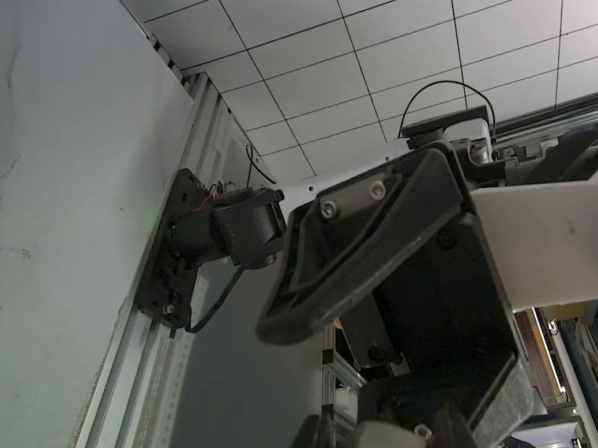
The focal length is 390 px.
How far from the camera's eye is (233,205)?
46.9 centimetres

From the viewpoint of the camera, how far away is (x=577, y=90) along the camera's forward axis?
649mm

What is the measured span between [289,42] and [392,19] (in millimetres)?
169

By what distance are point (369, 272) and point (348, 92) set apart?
62.9 centimetres

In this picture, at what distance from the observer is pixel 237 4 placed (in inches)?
23.52

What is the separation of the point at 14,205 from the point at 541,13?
0.72m

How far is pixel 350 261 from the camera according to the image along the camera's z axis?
11.7 centimetres

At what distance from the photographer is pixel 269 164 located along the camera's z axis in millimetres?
831

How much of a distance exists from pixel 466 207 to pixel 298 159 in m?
0.69

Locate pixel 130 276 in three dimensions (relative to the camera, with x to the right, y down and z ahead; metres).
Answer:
(-0.173, 0.052, 0.461)

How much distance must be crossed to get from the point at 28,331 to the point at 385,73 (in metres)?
0.57

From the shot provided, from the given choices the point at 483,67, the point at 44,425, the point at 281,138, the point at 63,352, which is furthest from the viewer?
the point at 281,138

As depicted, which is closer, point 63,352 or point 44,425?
point 44,425

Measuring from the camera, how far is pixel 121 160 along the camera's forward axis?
0.48m

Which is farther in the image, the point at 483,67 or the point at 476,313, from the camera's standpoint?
the point at 483,67

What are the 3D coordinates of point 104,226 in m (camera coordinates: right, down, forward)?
(-0.192, 0.001, 0.443)

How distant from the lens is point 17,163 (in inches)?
14.87

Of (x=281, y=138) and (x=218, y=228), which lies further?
(x=281, y=138)

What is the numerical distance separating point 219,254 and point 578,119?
708mm

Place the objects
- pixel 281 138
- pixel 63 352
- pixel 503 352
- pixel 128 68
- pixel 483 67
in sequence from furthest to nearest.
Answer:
1. pixel 281 138
2. pixel 483 67
3. pixel 128 68
4. pixel 63 352
5. pixel 503 352

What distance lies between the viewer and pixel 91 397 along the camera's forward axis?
394 mm

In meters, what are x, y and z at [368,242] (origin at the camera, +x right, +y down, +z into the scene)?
(0.023, 0.006, 0.120)

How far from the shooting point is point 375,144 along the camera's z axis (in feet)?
2.54
